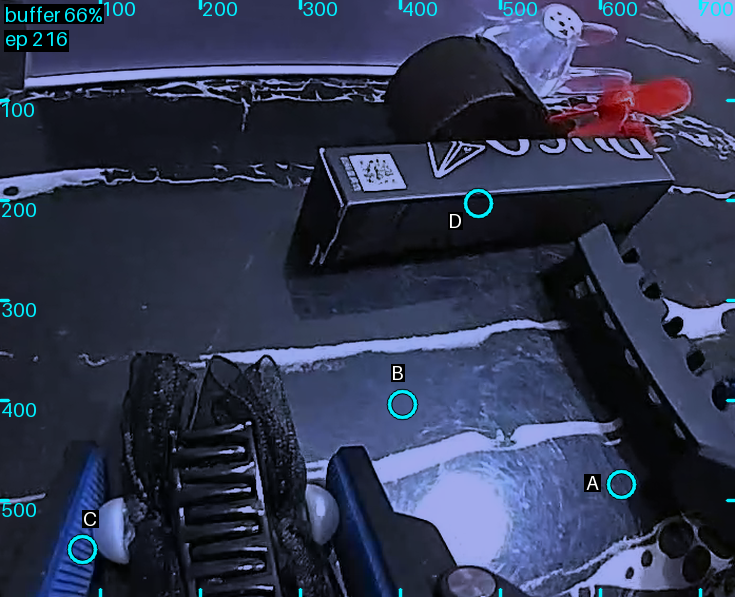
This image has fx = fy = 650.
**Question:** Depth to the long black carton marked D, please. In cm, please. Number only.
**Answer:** 16.0

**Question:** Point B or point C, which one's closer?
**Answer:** point C

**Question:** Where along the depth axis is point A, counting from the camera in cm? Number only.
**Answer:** 15.6

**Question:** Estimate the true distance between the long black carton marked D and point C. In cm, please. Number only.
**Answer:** 11.9

